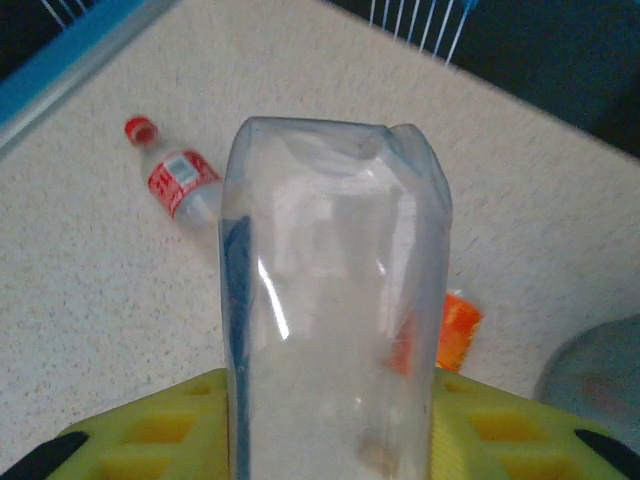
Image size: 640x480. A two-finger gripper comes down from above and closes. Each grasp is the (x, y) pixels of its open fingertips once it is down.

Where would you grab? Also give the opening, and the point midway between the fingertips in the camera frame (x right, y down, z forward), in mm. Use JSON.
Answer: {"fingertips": [[119, 150], [180, 133]], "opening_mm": 69, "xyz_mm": [-188, -112, 427]}

